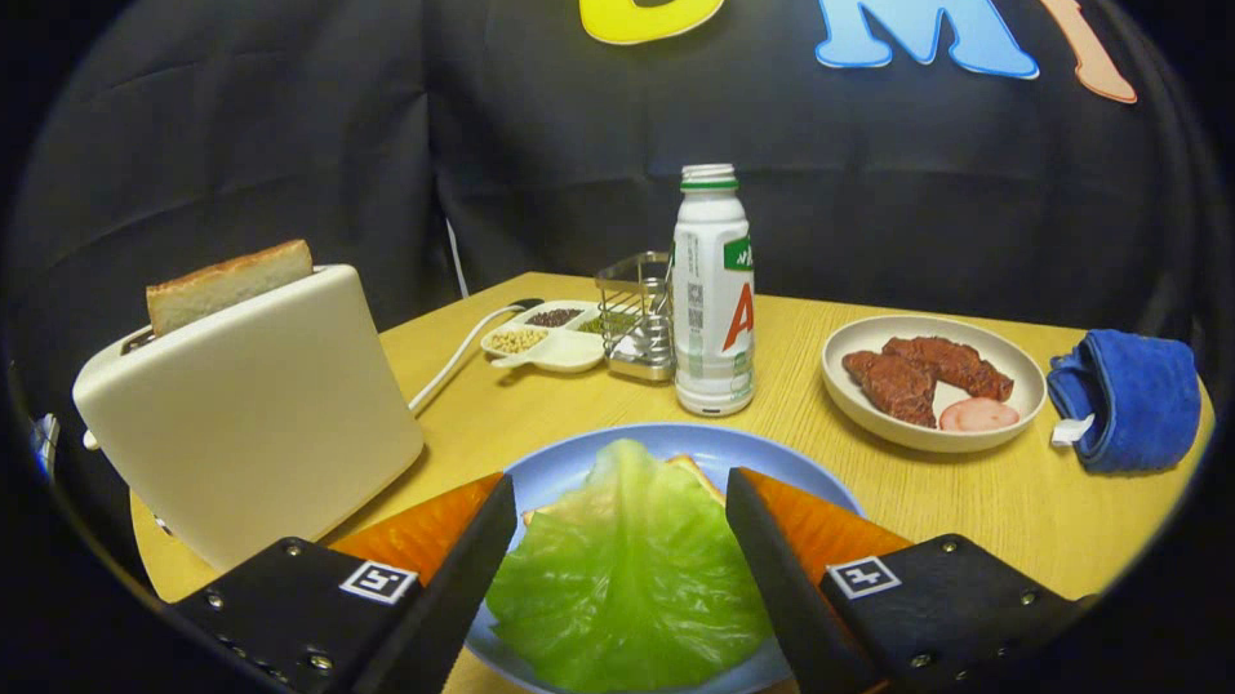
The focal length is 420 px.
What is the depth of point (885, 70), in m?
0.396
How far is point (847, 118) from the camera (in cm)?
46.0
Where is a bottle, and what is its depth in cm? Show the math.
Position in the image: (712, 292)
Edges: (670, 290), (754, 290)
Span in the image = 754 - 670 = 84 px
Actual span ~ 5.7 cm
Depth = focal length * actual span / span in the image = 420 * 5.7 / 84 = 28.5 cm
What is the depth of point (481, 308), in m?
0.623
